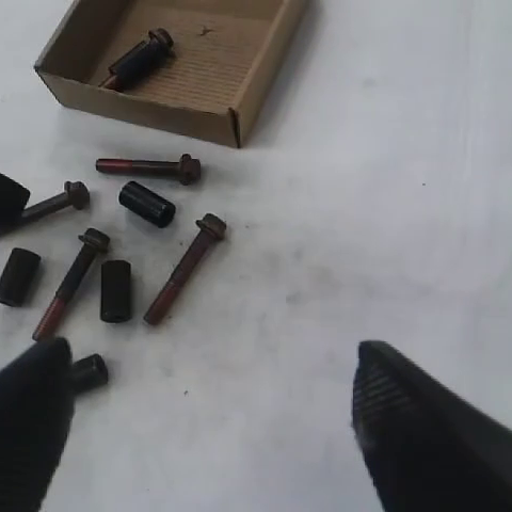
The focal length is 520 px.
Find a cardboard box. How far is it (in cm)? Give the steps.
Location: (142, 108)
Edges: (37, 74), (276, 74)
Size in the image = 276 − 37 = 239 px
Actual size ≈ 16.2 cm
Depth = focal length × actual size ÷ size in the image = 520 × 16.2 ÷ 239 = 35.2 cm
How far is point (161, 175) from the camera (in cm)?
34.2
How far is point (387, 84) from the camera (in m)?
0.350
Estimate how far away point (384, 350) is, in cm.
11.1
